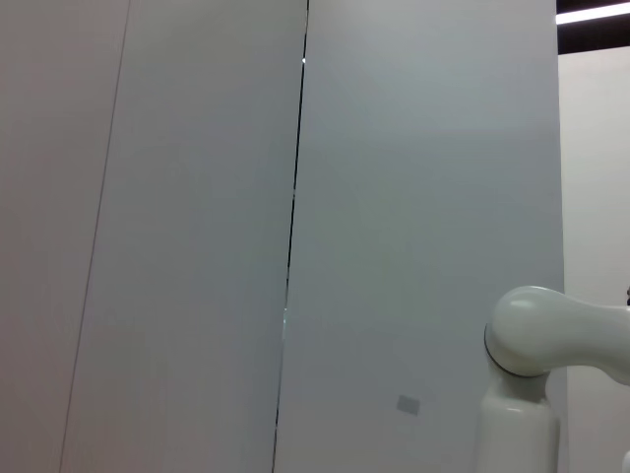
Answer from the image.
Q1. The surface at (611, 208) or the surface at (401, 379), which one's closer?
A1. The surface at (401, 379) is closer.

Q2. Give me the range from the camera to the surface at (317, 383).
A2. Its depth is about 88.0 cm.

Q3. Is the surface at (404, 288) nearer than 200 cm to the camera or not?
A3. yes

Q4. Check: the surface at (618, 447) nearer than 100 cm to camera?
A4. no

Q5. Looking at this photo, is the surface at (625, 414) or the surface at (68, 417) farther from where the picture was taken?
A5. The surface at (625, 414) is further away.

